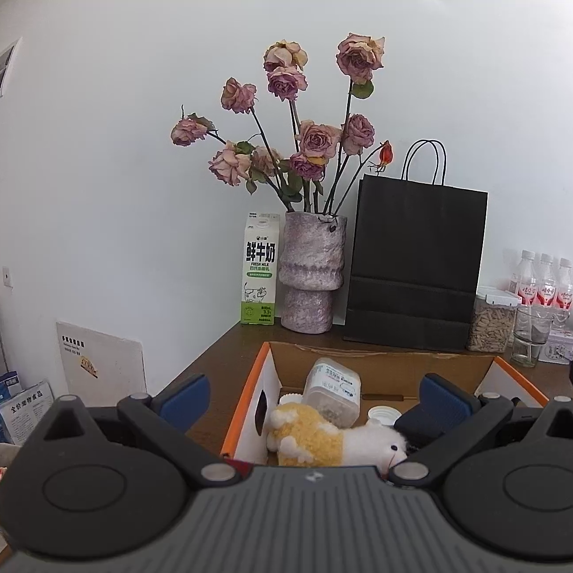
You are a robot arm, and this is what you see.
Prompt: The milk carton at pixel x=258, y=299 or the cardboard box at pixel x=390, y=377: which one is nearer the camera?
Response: cardboard box

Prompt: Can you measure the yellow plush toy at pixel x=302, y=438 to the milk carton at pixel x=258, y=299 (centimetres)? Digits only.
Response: 46.4

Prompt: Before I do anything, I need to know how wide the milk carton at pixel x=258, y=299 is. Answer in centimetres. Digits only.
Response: 7.0

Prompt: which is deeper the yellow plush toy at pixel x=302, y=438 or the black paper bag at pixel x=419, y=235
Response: black paper bag

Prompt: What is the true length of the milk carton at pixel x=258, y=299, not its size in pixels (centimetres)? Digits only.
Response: 23.5

